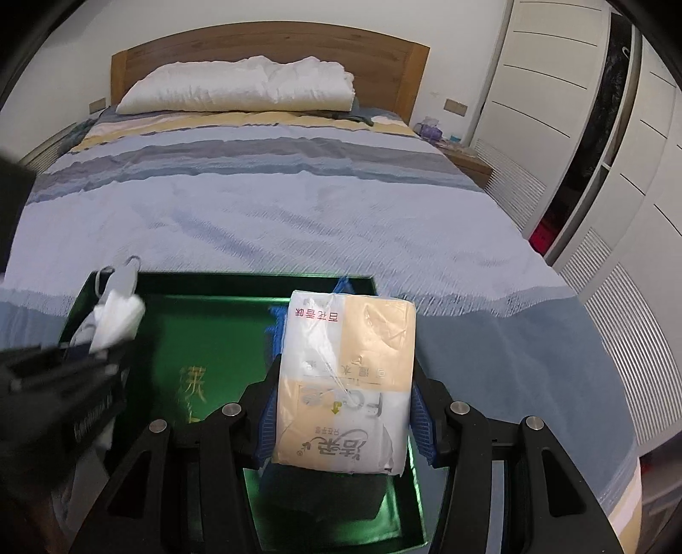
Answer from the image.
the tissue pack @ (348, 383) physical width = 1.9in
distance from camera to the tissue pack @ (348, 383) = 3.7in
